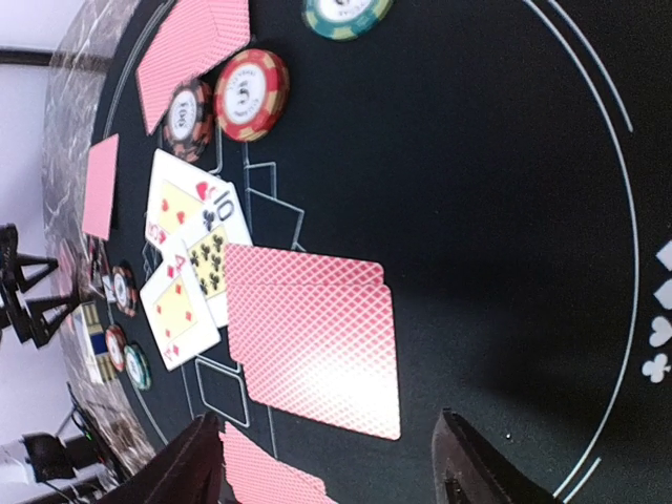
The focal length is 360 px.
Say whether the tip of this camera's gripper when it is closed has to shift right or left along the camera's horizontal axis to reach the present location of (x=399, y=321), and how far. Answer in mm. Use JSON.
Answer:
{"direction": "right", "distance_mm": 25}

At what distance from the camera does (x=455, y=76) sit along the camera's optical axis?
0.098 m

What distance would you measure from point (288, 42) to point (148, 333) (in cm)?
22.7

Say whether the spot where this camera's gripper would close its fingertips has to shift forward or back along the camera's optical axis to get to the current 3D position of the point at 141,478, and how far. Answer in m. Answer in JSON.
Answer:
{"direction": "back", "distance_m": 0.033}

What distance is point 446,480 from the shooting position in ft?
0.280

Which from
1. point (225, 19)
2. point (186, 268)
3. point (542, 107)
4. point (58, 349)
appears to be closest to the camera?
point (542, 107)

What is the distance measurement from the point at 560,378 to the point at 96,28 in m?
0.504

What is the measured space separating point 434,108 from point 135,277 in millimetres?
244

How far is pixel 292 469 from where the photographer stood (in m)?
0.168

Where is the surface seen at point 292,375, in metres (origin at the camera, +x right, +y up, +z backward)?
(-0.015, -0.056, -0.156)

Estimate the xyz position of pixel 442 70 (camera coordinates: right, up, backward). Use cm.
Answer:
(3.7, 5.7, -10.0)

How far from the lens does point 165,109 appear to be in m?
0.195

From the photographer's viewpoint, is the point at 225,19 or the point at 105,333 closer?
the point at 225,19

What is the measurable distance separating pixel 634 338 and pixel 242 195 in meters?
0.162

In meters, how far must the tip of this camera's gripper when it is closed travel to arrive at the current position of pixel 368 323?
0.046

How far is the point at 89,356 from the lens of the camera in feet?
1.112

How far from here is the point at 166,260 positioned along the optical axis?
0.705ft

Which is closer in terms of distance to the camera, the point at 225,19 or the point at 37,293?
the point at 225,19

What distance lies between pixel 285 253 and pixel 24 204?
2.390 feet

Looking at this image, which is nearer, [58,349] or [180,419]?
[180,419]

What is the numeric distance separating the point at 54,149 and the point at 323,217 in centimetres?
56.6

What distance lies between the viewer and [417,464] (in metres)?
0.122

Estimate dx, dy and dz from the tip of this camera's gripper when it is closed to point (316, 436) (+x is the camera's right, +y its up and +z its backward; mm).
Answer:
(-5, -34, -59)

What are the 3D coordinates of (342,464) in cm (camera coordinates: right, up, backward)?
(0.8, -9.7, -14.5)

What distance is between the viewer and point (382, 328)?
125 mm

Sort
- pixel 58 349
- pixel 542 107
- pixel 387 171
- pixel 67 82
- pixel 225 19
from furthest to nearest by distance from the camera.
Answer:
pixel 58 349 → pixel 67 82 → pixel 225 19 → pixel 387 171 → pixel 542 107

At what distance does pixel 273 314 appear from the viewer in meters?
0.158
